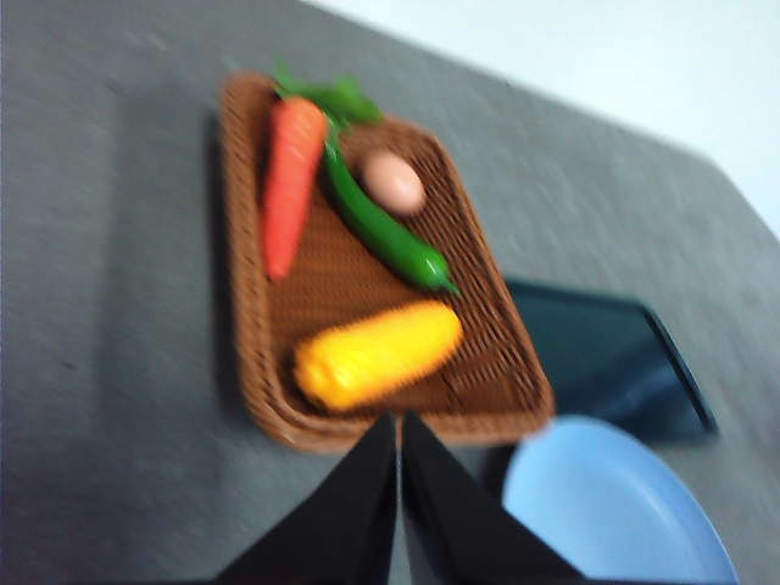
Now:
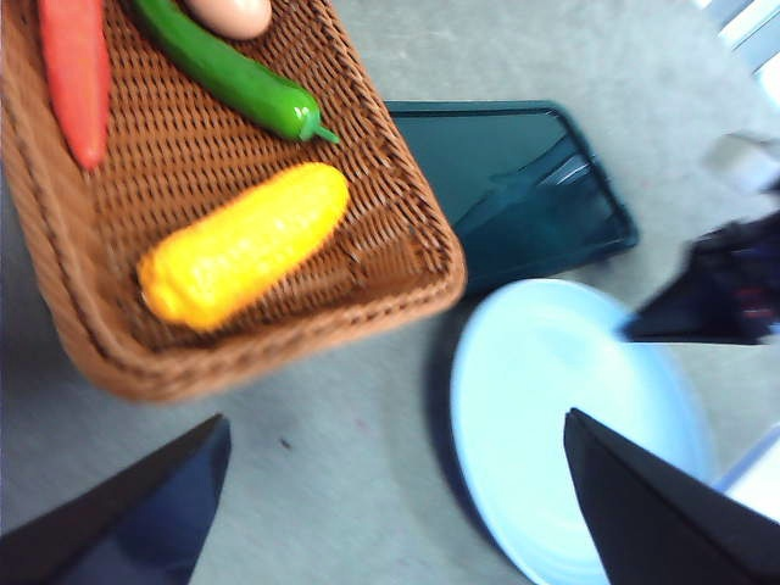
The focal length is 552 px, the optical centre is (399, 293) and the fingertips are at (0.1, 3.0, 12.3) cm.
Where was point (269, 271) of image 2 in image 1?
[394, 376]
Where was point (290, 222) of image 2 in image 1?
[415, 341]
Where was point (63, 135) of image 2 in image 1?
[264, 254]
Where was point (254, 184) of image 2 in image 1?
[391, 310]
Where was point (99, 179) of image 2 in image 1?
[279, 289]
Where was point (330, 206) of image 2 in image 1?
[447, 337]
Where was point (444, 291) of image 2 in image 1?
[532, 420]
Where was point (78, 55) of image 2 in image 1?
[289, 204]
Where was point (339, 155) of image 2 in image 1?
[458, 305]
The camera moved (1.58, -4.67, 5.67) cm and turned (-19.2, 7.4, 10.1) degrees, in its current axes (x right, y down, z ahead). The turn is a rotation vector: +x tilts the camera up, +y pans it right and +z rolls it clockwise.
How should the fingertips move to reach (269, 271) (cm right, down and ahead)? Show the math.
In image 1: (394, 376)
Lens distortion: small
With the camera's turn undone = (394, 376) rotated by (19.2, -7.4, -10.1) degrees = (320, 196)
Disparity in y = 196 − 271 = -75 px
Pixels from centre = 196 − 293 = -97 px
Depth = (focal length × move down − pixels from centre × move ahead) ÷ disparity = (552 × (-4.67) − (-97) × 5.67) ÷ (-75) = (-2577.84 − (-549.99)) ÷ (-75) = -2027.85 ÷ (-75) = 27.0 cm
Right of the camera = (x − centre x) × depth ÷ focal length = (269 − 399) × 27.0 ÷ 552 = -6.4 cm
Down from the camera = (y − centre y) × depth ÷ focal length = (271 − 293) × 27.0 ÷ 552 = -1.1 cm
Offset = (right, down, depth) − fingertips = (-6.4, -1.1, 27.0) − (0.1, 3.0, 12.3) = (-6.5, -4.1, 14.7) cm
Between the fingers? no
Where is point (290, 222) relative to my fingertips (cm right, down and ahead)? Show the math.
In image 1: (415, 341)
Lens distortion: small
With the camera's turn undone = (415, 341) rotated by (19.2, -7.4, -10.1) degrees = (334, 156)
Disparity in y = 156 − 222 = -66 px
Pixels from centre = 156 − 293 = -137 px
Depth = (focal length × move down − pixels from centre × move ahead) ÷ disparity = (552 × (-4.67) − (-137) × 5.67) ÷ (-66) = (-2577.84 − (-776.79)) ÷ (-66) = -1801.05 ÷ (-66) = 27.3 cm
Right of the camera = (x − centre x) × depth ÷ focal length = (290 − 399) × 27.3 ÷ 552 = -5.4 cm
Down from the camera = (y − centre y) × depth ÷ focal length = (222 − 293) × 27.3 ÷ 552 = -3.5 cm
Offset = (right, down, depth) − fingertips = (-5.4, -3.5, 27.3) − (0.1, 3.0, 12.3) = (-5.5, -6.5, 15.0) cm
Between the fingers? no
